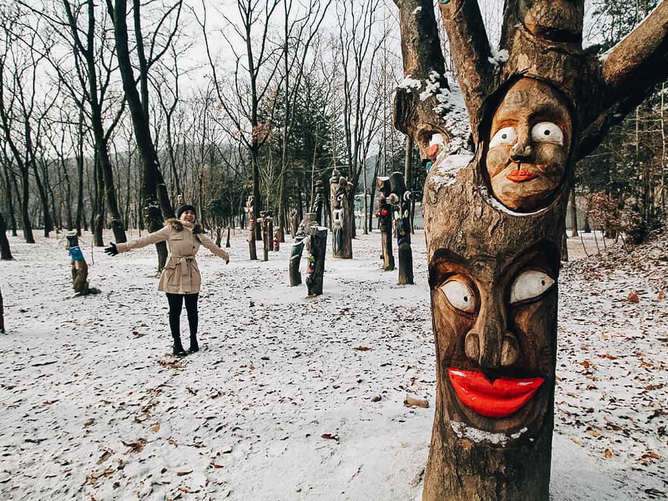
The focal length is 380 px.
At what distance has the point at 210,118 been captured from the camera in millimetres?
27224

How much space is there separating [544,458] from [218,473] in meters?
2.28

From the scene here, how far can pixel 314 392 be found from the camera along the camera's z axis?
13.5 ft

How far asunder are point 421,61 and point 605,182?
2114 cm

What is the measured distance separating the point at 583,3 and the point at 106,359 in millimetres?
5954

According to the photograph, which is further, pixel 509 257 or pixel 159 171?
pixel 159 171

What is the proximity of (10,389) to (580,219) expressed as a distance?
43468mm

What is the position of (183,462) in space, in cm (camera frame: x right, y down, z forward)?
(-118, 167, 306)

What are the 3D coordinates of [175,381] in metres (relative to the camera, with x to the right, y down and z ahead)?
(-1.81, 1.50, 4.46)

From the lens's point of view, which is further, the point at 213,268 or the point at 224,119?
the point at 224,119

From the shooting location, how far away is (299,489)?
2.71 metres

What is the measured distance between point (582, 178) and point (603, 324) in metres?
17.6

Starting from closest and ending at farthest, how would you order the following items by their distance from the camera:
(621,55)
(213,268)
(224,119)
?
(621,55) < (213,268) < (224,119)

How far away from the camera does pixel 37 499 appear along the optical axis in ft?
8.88

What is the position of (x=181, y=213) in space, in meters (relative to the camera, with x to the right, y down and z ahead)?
(-2.09, -0.51, 5.35)

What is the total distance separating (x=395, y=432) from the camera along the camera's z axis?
3297 millimetres

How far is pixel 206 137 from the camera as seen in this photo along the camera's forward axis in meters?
29.5

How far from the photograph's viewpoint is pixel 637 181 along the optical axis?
1223cm

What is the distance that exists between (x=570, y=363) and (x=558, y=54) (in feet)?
13.1

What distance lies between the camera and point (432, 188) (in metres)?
2.07

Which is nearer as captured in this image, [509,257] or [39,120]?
[509,257]

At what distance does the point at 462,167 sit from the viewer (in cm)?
199

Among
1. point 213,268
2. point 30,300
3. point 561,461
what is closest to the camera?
point 561,461
